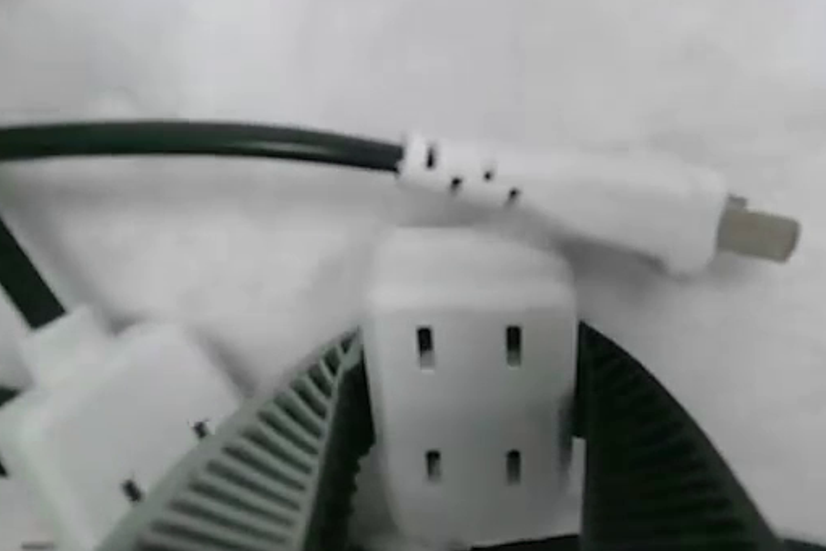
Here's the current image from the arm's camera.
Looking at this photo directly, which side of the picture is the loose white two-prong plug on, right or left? Right.
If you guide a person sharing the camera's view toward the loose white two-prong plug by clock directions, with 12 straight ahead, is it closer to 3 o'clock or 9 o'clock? 3 o'clock.
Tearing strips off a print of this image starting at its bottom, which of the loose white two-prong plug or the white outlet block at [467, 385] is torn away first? The white outlet block.
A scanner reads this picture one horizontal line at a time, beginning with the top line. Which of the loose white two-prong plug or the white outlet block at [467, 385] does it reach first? The loose white two-prong plug.
